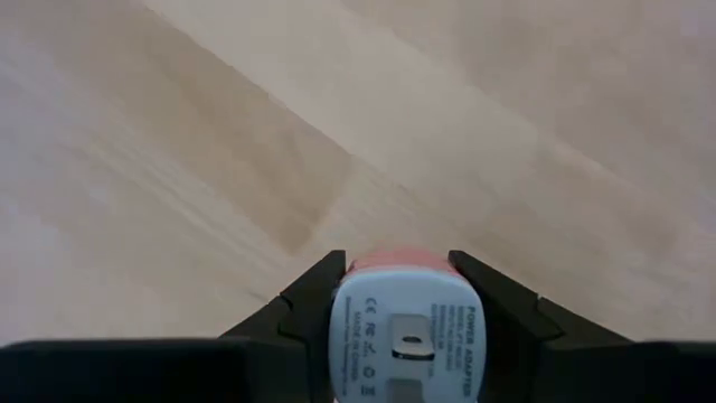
**Question:** closest to cam between the point at (x=593, y=245) and the point at (x=120, y=25)?
**Answer:** The point at (x=593, y=245).

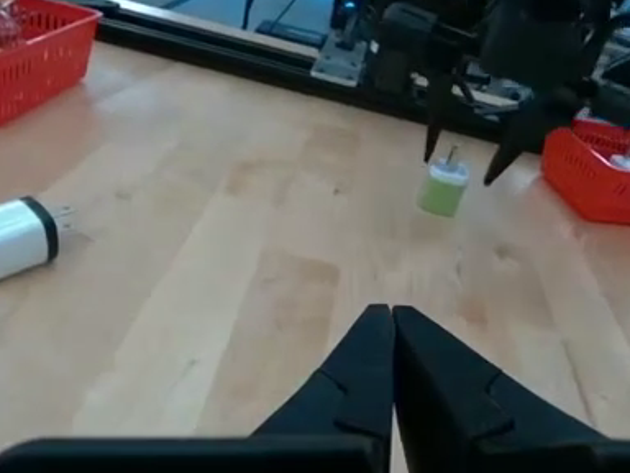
**Question:** closest to cam between the point at (x=461, y=309) and the point at (x=50, y=380)?
**Answer:** The point at (x=50, y=380).

